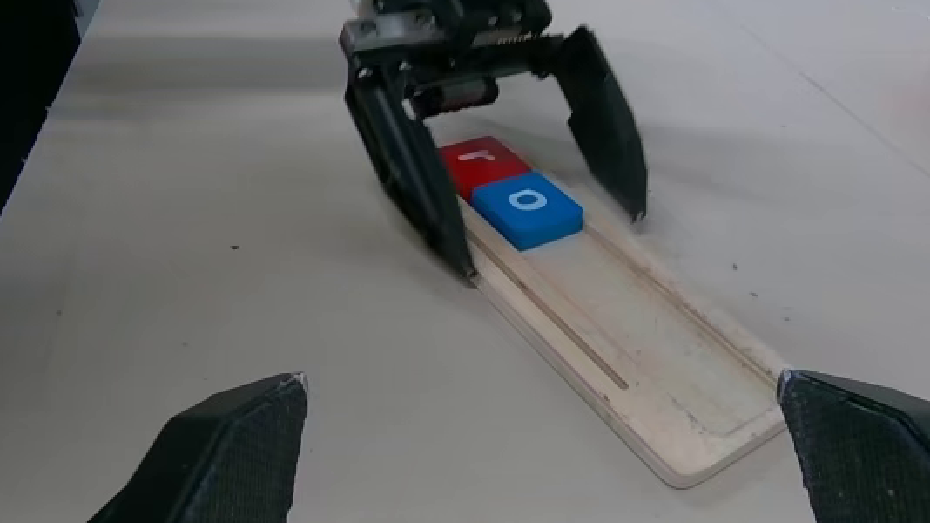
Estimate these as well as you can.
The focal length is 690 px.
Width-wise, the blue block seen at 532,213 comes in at 3.3 cm.
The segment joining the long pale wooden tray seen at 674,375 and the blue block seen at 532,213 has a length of 7.8 cm.
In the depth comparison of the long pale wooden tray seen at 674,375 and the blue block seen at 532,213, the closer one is the long pale wooden tray.
